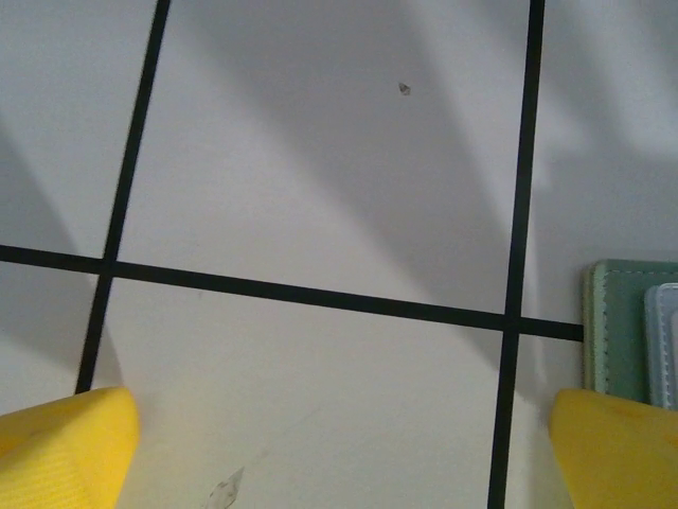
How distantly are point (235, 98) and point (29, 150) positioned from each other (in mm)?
55

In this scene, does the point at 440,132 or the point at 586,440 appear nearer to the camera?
the point at 586,440

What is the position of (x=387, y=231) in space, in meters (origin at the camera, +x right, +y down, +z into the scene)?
(0.012, -0.006, 0.104)

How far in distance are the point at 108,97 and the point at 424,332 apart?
0.101 meters

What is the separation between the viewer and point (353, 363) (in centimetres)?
10.0

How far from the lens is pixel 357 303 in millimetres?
101

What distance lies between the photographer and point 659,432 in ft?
0.231

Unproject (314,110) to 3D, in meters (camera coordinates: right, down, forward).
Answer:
(-0.006, -0.038, 0.108)

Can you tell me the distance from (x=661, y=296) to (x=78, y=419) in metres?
0.129

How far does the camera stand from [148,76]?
0.110 metres

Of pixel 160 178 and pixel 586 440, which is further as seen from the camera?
pixel 160 178

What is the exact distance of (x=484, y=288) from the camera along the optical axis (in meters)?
0.101

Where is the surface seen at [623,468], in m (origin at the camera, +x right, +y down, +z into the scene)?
(0.049, 0.036, 0.072)

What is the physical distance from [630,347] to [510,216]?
0.041m

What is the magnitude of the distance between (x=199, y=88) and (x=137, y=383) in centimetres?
7.6

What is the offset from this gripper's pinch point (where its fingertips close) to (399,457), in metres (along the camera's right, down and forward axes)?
(0.013, 0.012, 0.003)

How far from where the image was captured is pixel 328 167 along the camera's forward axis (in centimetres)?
10.6

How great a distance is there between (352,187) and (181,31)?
0.063 m

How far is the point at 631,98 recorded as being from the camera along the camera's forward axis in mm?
107

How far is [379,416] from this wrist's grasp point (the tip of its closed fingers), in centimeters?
1.0

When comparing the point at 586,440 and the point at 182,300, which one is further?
the point at 182,300

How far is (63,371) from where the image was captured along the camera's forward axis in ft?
0.329

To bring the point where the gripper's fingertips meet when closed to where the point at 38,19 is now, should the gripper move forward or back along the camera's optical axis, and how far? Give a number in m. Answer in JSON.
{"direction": "forward", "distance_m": 0.019}

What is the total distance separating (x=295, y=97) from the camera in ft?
0.356

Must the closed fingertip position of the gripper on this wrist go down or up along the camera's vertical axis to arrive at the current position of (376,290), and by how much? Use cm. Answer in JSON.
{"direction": "up", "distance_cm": 2.6}
